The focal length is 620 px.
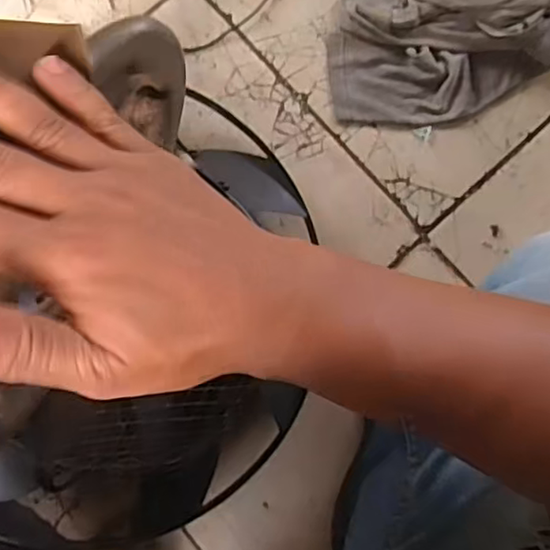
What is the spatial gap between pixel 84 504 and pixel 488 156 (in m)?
0.578

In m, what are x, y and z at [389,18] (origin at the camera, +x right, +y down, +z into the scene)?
(0.130, -0.294, 0.694)

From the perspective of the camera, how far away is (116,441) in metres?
0.554

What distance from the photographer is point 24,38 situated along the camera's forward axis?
0.825ft

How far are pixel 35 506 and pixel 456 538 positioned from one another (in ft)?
1.536

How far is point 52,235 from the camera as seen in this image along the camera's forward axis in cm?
22.1

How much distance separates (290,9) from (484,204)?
0.315 m

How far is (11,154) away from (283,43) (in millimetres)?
542

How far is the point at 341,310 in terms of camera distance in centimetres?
24.2

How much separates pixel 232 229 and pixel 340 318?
0.054m

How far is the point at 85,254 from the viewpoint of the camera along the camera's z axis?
219 mm

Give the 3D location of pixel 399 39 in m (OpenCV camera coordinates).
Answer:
(0.141, -0.273, 0.702)

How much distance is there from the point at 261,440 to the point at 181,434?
0.093m

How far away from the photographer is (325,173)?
71.3 centimetres

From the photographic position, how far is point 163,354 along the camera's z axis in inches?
8.96

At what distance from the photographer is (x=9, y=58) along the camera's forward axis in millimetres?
252

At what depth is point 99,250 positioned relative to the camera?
22.1cm

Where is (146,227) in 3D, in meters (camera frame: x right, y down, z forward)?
(-0.049, -0.019, 0.230)
